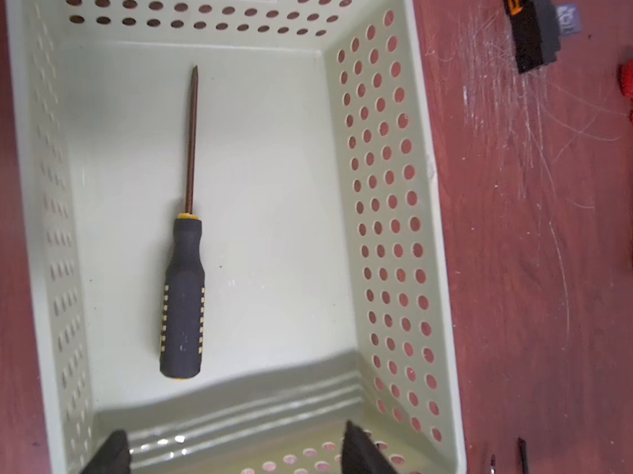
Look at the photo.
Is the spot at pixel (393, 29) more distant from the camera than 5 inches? yes
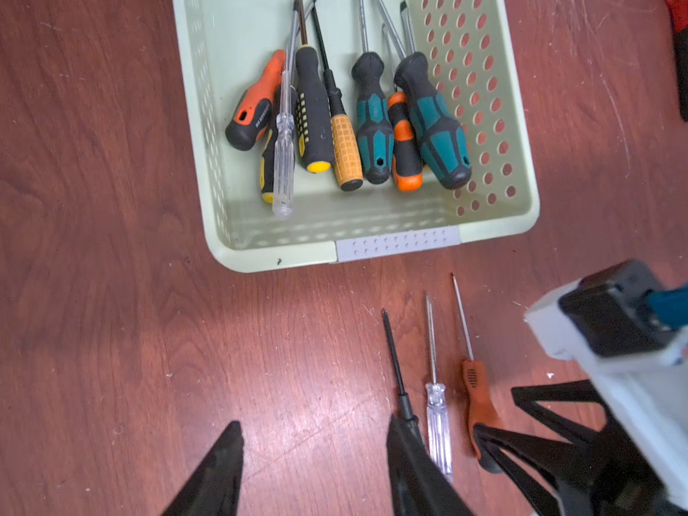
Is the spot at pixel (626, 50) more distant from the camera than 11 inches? yes
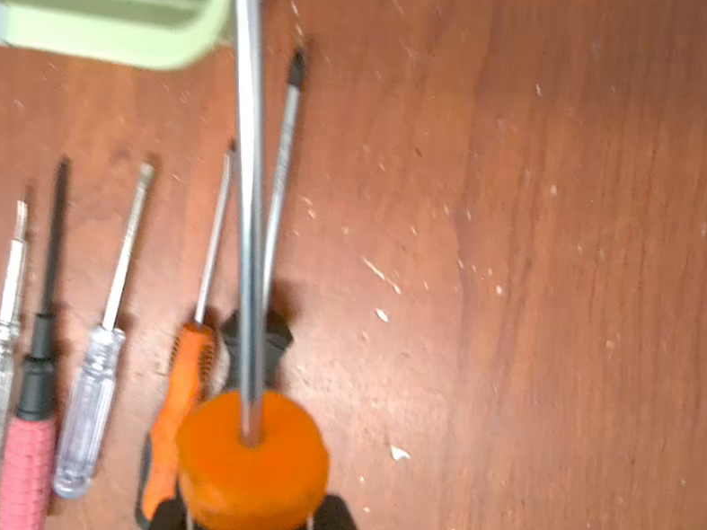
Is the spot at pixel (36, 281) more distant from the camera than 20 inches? no
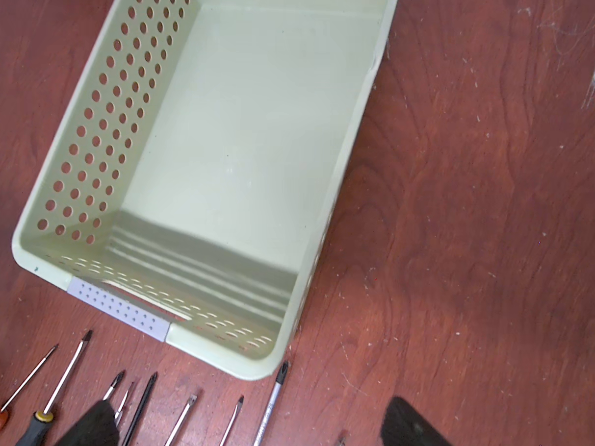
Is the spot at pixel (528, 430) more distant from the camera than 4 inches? yes
